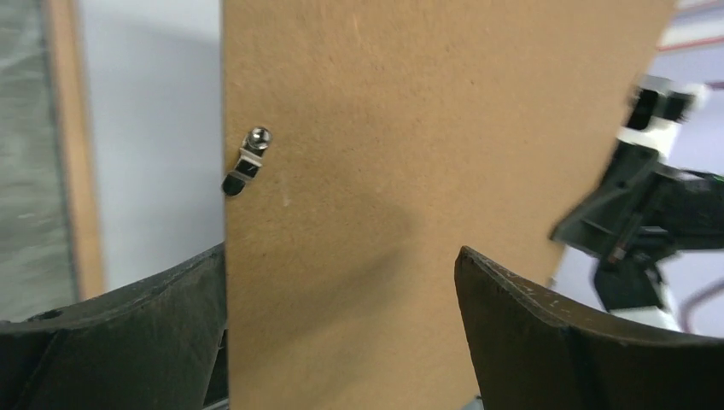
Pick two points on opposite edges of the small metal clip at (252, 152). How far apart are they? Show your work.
Physical size ~ 2.3 cm
Edges: (231, 195), (265, 128)
Apparent size = sqrt((265 - 231)**2 + (195 - 128)**2) = 75 px
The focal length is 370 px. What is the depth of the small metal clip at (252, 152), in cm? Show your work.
Distance = focal length * physical size / apparent size = 370 * 2.3 / 75 = 11.3 cm
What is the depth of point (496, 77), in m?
0.164
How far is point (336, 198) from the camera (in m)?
0.136
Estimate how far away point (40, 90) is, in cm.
26.0
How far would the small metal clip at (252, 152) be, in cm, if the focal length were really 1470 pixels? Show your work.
Distance = focal length * physical size / apparent size = 1470 * 2.3 / 75 = 45.1 cm
